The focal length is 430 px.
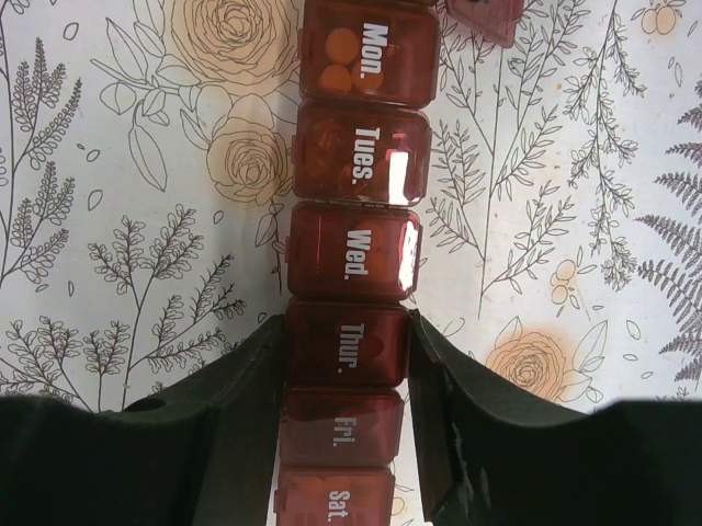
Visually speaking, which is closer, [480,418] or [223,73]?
[480,418]

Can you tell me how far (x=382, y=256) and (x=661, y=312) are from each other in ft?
0.497

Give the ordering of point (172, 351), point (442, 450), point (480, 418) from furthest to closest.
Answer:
point (172, 351) → point (442, 450) → point (480, 418)

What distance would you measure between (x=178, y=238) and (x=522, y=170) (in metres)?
0.128

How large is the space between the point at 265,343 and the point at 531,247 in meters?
0.115

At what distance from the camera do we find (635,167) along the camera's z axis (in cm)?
17.7

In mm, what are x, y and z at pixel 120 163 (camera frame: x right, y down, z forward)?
(-71, -32, 131)

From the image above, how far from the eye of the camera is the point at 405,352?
13.8 cm

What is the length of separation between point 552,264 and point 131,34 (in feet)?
0.557

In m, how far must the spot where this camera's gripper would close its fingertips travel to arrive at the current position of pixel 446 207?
0.057

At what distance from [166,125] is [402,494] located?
0.167 meters

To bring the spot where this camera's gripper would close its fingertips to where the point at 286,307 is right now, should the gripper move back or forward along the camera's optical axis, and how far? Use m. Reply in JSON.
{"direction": "back", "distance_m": 0.019}

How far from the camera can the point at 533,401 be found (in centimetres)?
7.6

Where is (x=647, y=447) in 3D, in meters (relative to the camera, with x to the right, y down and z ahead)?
(0.023, 0.014, 0.032)

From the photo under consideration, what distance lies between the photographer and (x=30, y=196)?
0.127 meters

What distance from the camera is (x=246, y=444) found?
8.6cm

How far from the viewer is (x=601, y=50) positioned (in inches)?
6.43

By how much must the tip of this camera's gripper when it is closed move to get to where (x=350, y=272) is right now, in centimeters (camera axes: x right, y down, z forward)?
(0.1, -1.8, -2.2)

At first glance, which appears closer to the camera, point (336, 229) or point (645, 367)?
point (336, 229)

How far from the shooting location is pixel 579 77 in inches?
6.43

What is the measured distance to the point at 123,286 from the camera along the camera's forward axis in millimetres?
138

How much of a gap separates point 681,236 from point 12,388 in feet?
0.874

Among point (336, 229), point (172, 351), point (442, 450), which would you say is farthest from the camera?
point (172, 351)

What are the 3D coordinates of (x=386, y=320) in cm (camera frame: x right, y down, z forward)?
(1.1, 1.6, 13.2)

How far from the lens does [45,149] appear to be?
12.5 cm

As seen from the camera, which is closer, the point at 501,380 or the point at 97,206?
the point at 501,380

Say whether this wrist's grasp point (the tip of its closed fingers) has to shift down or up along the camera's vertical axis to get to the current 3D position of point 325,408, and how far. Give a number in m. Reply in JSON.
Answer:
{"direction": "down", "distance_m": 0.025}
